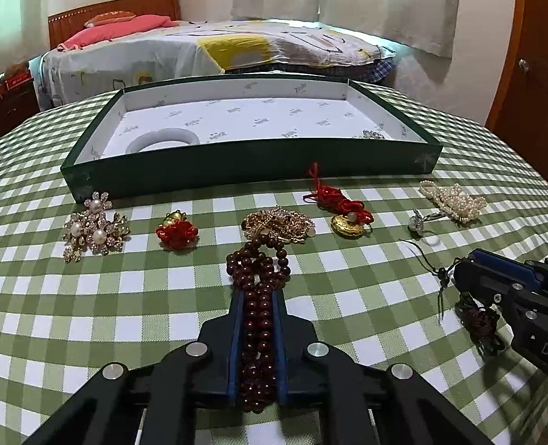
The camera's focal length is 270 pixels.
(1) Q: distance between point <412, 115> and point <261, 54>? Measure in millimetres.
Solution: about 418 mm
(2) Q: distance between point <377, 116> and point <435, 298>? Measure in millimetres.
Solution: about 259 mm
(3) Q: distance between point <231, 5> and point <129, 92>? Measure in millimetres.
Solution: about 2284 mm
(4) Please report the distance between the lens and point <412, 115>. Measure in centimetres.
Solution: about 40 cm
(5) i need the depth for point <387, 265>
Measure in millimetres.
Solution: about 156 mm
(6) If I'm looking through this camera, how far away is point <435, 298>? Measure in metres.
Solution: about 0.14 m
